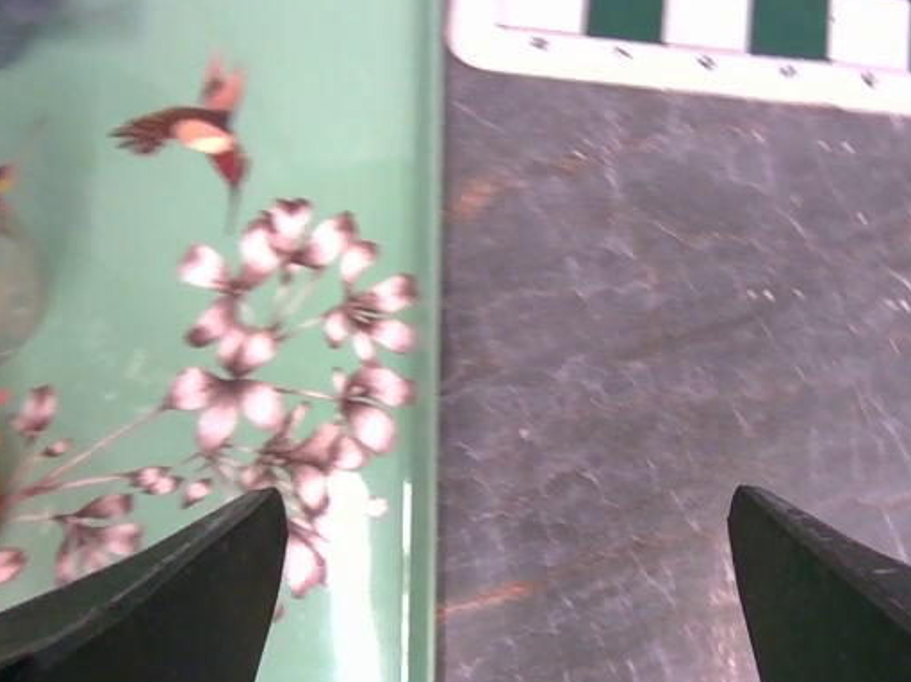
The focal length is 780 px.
How far away from the viewer does the tray at column 118, row 435 sit? A rough figure will do. Say it as you would aloud.
Three hundred fifteen millimetres
The tray at column 118, row 435, left of the hand or right of it?
Left
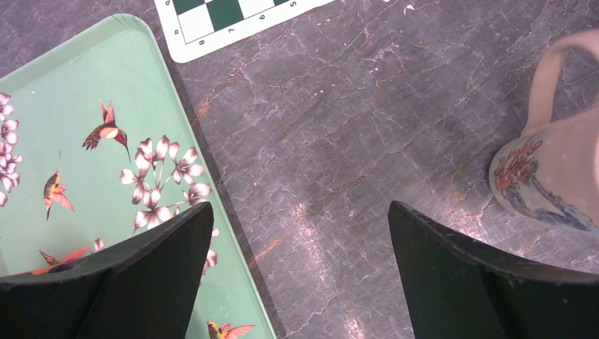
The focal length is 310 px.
How far away from the viewer does the mint-green tray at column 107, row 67 sit? A rough figure will do. Say it as you would aloud.
Three hundred sixty millimetres
The mint-green tray, left of the hand or right of it?
Left
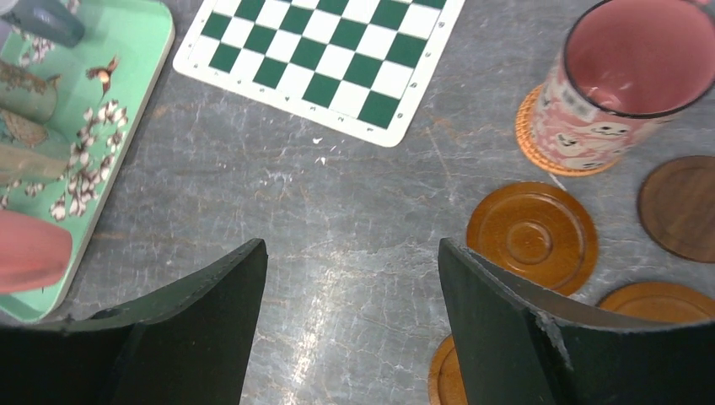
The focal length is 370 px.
How far away from the viewer does the woven coaster at column 522, row 126 sit? A rough figure will do. Say it as you would aloud.
Three hundred forty-nine millimetres
The pink patterned cup at column 631, row 73, left of the hand or right of it?
Right
